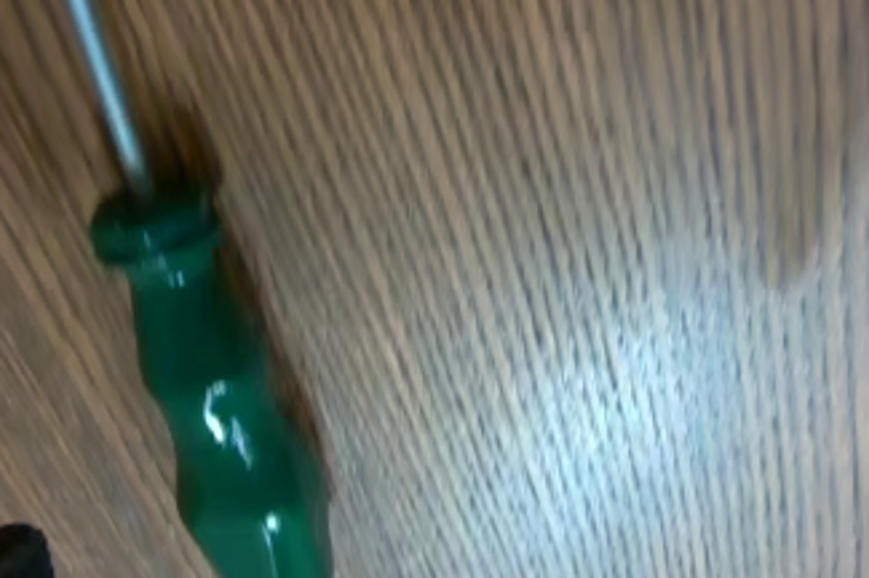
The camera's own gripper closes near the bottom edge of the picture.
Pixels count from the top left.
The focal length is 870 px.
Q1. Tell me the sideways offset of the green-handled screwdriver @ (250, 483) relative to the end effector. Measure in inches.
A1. Probably 1.2 inches to the left.

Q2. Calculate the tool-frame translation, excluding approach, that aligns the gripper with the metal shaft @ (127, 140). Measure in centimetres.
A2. Move the gripper 4.4 centimetres to the left and 3.7 centimetres up.

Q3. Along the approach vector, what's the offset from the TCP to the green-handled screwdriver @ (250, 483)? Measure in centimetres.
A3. About 2.7 centimetres.

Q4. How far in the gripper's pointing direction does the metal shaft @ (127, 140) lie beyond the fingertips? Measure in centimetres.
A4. Close to 3.8 centimetres.

